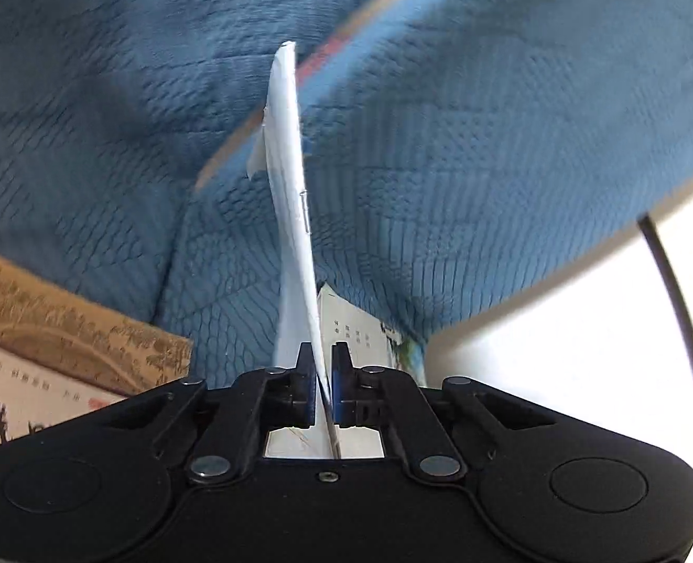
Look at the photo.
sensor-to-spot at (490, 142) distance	307 millimeters
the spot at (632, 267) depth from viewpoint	457 millimeters
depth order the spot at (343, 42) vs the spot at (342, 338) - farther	the spot at (342, 338)
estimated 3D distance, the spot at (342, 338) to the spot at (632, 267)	428 millimeters
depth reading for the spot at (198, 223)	327 millimeters
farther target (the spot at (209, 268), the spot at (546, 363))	the spot at (546, 363)
